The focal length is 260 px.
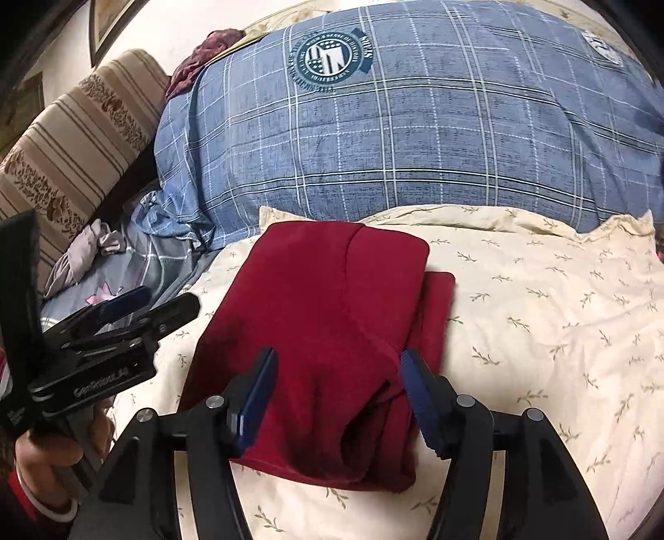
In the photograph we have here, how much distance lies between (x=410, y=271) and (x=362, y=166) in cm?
23.6

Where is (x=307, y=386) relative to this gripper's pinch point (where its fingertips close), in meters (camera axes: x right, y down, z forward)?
(-0.019, 0.026, 0.018)

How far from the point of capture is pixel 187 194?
475mm

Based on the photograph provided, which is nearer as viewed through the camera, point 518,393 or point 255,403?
point 255,403

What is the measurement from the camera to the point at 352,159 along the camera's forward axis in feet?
1.196

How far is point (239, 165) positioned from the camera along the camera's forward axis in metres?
0.427

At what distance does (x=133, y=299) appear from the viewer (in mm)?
173

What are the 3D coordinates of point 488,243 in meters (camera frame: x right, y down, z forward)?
(0.204, -0.054, 0.299)

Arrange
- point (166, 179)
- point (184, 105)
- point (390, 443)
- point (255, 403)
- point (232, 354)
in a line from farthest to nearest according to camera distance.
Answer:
point (166, 179), point (184, 105), point (232, 354), point (390, 443), point (255, 403)

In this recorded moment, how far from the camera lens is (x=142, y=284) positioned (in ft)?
1.260

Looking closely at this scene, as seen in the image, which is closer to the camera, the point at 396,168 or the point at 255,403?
the point at 255,403

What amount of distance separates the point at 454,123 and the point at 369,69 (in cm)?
16.0

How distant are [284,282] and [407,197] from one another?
243 mm

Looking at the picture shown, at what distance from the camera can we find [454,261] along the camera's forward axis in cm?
28.3

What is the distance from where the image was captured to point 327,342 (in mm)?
169

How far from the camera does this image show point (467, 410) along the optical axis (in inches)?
2.59

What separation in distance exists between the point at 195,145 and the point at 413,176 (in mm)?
473

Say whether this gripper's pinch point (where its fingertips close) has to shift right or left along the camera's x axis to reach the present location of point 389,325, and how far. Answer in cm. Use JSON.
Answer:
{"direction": "right", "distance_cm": 3.4}

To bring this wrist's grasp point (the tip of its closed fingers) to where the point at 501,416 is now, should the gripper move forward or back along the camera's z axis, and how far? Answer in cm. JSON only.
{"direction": "back", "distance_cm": 6.4}

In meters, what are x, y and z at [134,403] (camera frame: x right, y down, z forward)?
(-0.238, 0.140, 0.204)

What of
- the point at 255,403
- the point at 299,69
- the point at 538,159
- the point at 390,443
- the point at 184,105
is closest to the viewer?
the point at 255,403

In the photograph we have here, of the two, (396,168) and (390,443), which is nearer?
(390,443)

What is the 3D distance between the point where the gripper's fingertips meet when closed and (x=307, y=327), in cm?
5.8

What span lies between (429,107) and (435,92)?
0.030 m

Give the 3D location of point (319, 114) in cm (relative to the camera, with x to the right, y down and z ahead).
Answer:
(-2.8, -27.9, 35.5)

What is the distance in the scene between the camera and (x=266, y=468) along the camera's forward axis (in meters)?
0.136

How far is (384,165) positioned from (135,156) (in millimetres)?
614
